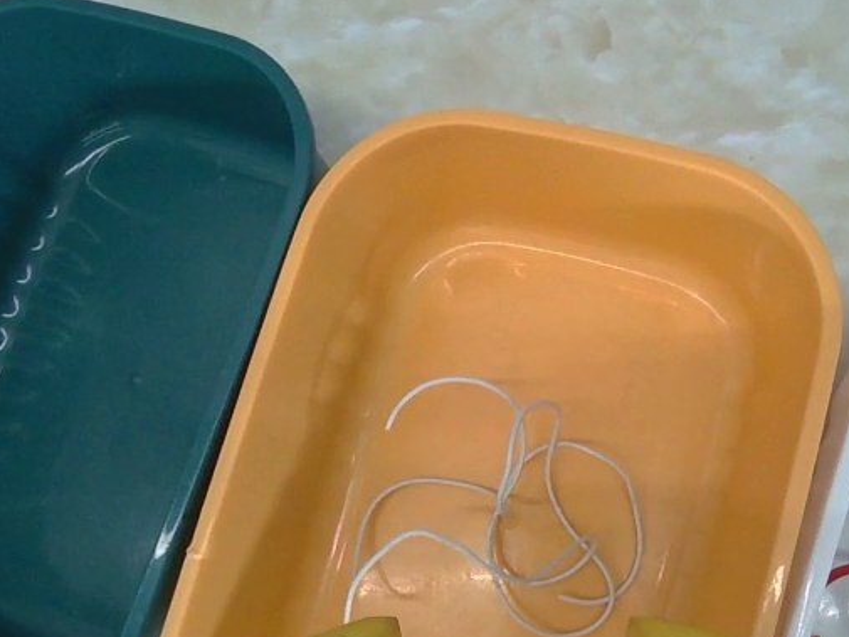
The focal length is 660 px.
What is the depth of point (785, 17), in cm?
26.3
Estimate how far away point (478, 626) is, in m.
0.241
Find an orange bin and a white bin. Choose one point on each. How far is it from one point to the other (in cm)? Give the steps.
Orange bin: pixel (527, 133), depth ≈ 20.0 cm
White bin: pixel (846, 427), depth ≈ 17.4 cm
Offset in the image plane ≈ 12.2 cm
Depth offset = 20.0 − 17.4 = 2.6 cm
Straight-line distance = √(offset in the image plane² + depth offset²) = √(12.2² + 2.6²) = 12.5 cm
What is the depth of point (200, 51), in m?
0.225
